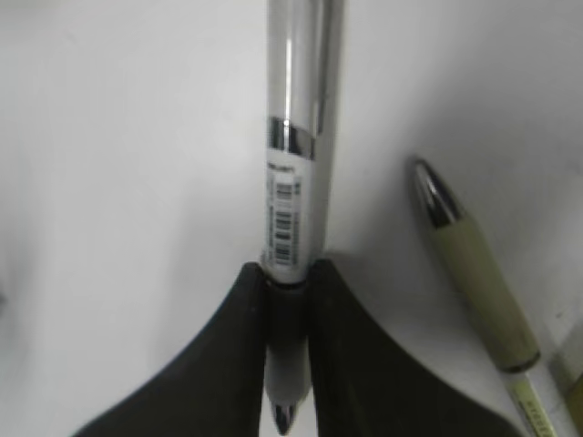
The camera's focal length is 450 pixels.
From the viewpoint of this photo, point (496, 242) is 0.115 m away.
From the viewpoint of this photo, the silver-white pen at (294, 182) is 0.101 m away.
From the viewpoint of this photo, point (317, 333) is 0.098 m away.
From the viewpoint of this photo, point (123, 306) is 0.144 m away.
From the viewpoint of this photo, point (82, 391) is 0.160 m away.
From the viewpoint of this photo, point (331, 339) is 0.082 m away.
